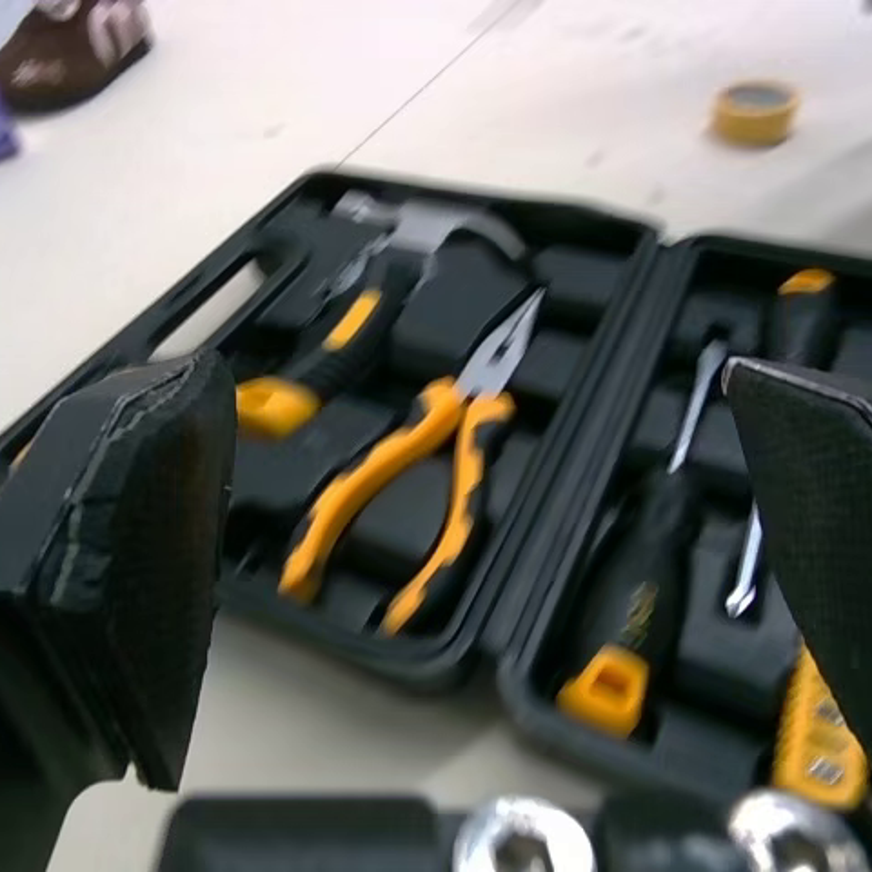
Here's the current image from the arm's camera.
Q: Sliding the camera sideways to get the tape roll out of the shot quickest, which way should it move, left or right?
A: Left.
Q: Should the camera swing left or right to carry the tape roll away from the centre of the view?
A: Left.
